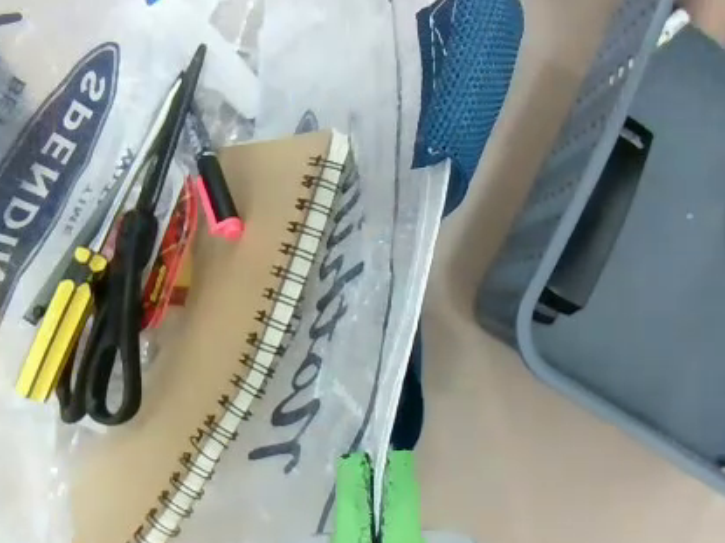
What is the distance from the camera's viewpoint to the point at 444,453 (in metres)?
0.356

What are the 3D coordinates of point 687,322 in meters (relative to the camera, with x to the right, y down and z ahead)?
(0.214, 0.029, 0.375)

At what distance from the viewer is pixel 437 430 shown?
0.355m

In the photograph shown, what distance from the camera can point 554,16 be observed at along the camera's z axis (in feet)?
1.260

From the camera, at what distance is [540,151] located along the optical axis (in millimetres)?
368

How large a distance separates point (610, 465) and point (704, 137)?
0.228 meters

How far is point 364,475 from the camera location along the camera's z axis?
0.438 feet

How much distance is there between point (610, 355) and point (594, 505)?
9.9 centimetres

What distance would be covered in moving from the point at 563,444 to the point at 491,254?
126mm

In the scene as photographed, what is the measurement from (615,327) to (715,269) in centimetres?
9.1

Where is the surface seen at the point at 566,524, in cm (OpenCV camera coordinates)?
(13.4, 15.9, 36.7)

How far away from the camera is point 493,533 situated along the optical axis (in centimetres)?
36.0

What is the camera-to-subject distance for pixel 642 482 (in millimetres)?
374

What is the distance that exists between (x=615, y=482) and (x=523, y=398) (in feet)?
0.302

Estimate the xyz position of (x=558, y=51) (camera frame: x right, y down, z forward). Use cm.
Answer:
(12.8, -14.4, 38.2)

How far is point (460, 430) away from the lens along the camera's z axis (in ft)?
1.174

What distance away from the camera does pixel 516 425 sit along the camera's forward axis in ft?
1.194

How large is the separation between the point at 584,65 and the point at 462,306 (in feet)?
0.592
